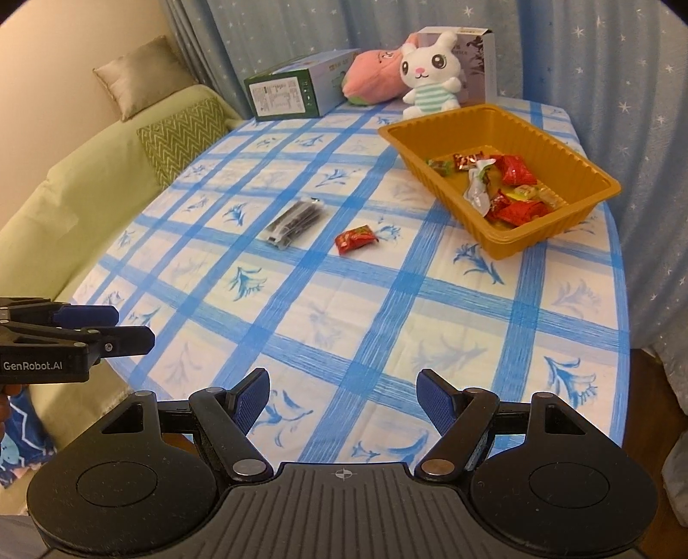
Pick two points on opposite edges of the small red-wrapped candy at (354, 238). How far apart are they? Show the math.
True size ~ 4.4 cm
Opposite edges: (336, 245), (373, 232)
Apparent size = sqrt((373 - 336)**2 + (245 - 232)**2) = 39 px
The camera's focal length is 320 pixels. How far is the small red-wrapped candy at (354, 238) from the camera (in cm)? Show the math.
Distance = focal length * true size / apparent size = 320 * 4.4 / 39 = 36.1 cm
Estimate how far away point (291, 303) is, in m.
0.337
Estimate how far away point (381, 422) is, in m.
0.241
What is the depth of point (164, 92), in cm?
117.8
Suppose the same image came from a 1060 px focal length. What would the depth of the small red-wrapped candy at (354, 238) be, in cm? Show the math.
Distance = focal length * true size / apparent size = 1060 * 4.4 / 39 = 119.6 cm
